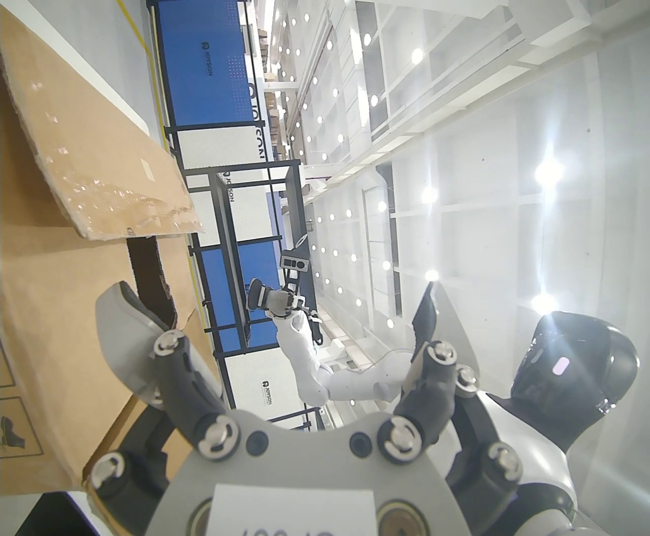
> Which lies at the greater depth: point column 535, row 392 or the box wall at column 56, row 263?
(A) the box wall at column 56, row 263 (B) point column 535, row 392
B
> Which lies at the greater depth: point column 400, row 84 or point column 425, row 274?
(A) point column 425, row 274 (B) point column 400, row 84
A
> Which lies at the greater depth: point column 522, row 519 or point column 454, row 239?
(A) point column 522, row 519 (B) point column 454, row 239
B
